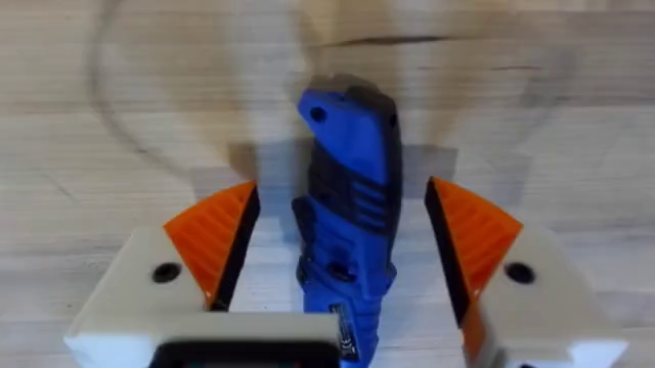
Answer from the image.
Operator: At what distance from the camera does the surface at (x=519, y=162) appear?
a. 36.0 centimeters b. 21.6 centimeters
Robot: b
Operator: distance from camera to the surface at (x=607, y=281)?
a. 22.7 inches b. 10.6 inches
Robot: b
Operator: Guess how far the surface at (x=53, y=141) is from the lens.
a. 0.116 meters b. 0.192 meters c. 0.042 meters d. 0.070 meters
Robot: b
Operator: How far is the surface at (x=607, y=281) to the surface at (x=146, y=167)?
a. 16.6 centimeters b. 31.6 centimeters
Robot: b
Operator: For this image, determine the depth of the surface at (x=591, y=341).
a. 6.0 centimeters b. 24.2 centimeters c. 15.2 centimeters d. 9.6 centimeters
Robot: d
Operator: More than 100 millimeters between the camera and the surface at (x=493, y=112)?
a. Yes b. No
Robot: a
